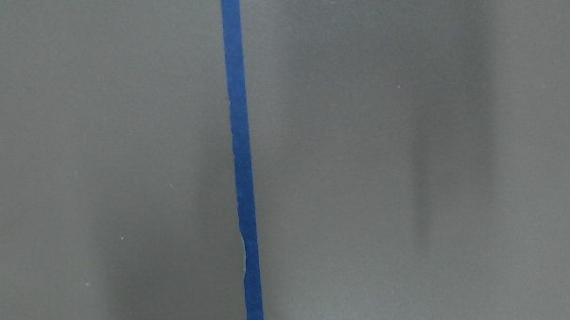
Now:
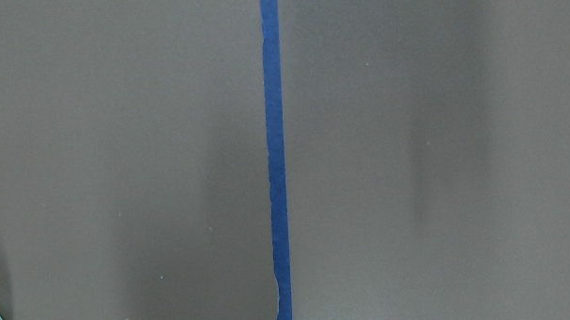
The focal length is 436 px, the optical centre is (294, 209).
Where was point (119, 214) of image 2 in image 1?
[76, 173]
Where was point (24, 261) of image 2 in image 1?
out of view
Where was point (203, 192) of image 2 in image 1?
[163, 146]
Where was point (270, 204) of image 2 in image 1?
[234, 158]
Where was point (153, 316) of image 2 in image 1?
[116, 280]
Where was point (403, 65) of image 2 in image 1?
[370, 3]
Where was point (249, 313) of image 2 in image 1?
[215, 274]
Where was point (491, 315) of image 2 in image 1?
[468, 269]
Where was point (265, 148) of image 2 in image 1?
[226, 98]
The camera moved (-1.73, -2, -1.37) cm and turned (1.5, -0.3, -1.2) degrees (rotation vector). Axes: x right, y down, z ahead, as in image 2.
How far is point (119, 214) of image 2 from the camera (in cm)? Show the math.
In image 1: (76, 173)
Lens distortion: small
Without the rotation = (76, 173) rotated by (-1.5, 0.3, 1.2) degrees = (80, 180)
Shift in x = 80 − 119 = -39 px
Pixels from centre = 80 − 294 = -214 px
Depth = (focal length × move right − pixels from centre × move ahead) / shift = (436 × (-1.73) − (-214) × (-1.37)) / (-39) = (-754.28 − 293.18) / (-39) = -1047.46 / (-39) = 26.9 cm
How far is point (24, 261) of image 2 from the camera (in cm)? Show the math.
In image 1: out of view, so can't triangulate
Estimated depth ≈ 27.5 cm
